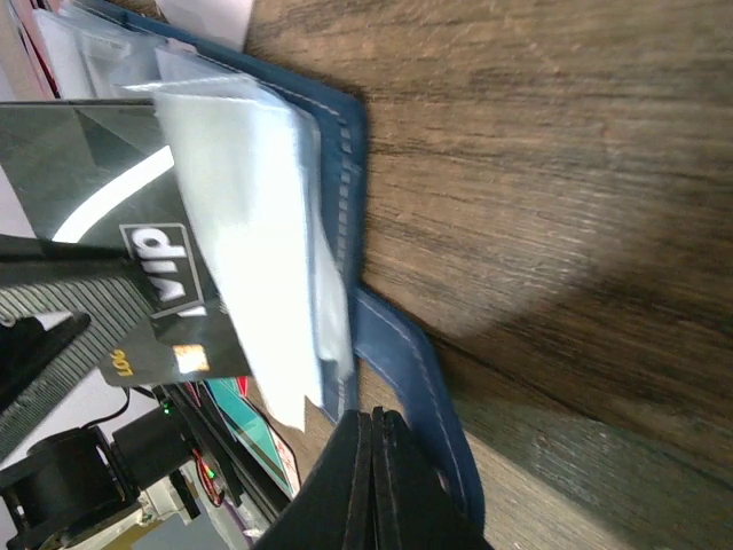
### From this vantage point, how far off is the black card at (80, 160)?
Somewhere near 10 cm.

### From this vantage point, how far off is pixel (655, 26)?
Somewhere near 4 cm.

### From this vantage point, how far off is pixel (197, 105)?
Somewhere near 9 cm.

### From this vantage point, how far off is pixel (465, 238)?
Somewhere near 7 cm.

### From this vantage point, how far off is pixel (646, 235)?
Somewhere near 5 cm.

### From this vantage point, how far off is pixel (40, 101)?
Somewhere near 9 cm.

